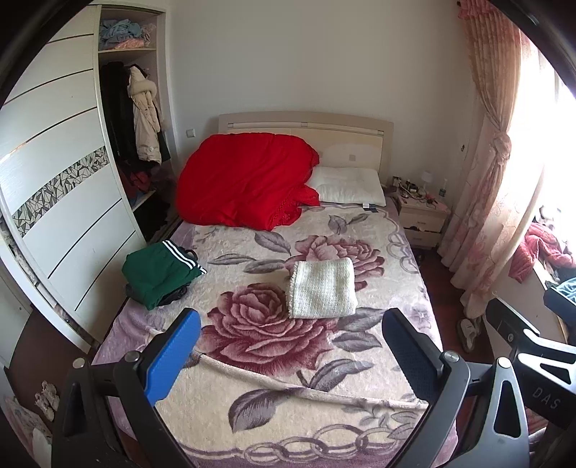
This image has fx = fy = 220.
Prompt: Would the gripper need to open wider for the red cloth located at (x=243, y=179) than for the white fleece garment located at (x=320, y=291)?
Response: yes

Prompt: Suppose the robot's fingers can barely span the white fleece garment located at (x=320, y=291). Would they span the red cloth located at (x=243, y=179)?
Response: no

